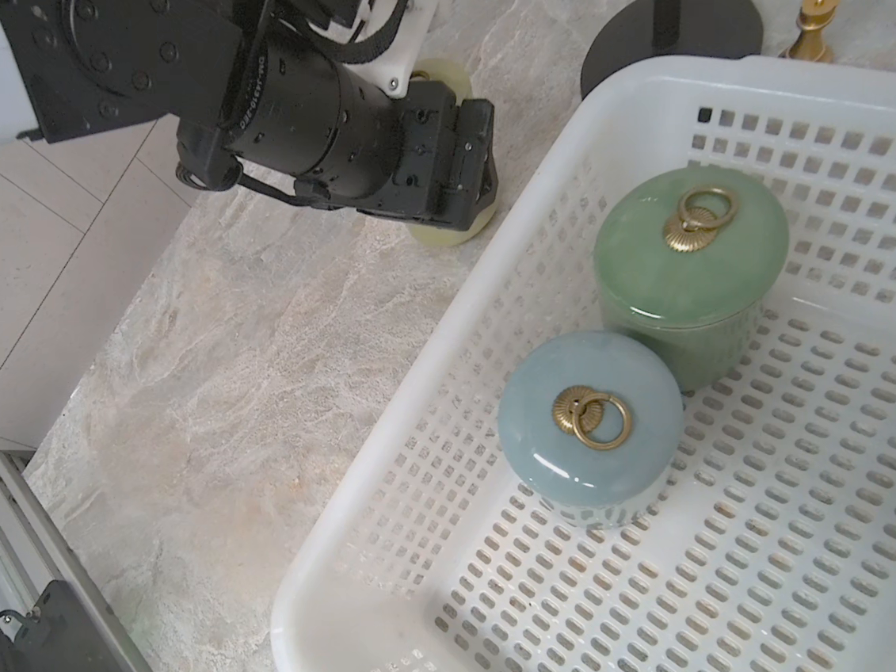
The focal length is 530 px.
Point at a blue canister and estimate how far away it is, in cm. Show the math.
Location: (592, 409)
Opposite edges: (502, 393), (673, 456)
Size in pixels = √((673 − 502)² + (456 − 393)²) = 182 px
Real size ≈ 8.3 cm
Distance from the camera = focal length × real size / size in pixels = 530 × 8.3 / 182 = 24.2 cm
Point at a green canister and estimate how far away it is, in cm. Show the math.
Location: (692, 241)
Opposite edges: (620, 201), (758, 317)
Size in pixels = √((758 − 620)² + (317 − 201)²) = 180 px
Real size ≈ 8.1 cm
Distance from the camera = focal length × real size / size in pixels = 530 × 8.1 / 180 = 23.9 cm
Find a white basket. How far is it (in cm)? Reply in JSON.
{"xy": [888, 574], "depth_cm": 25.3}
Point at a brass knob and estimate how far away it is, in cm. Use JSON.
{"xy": [819, 3], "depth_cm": 30.5}
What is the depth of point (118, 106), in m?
0.208
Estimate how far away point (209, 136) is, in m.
0.239
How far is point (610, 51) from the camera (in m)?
0.398
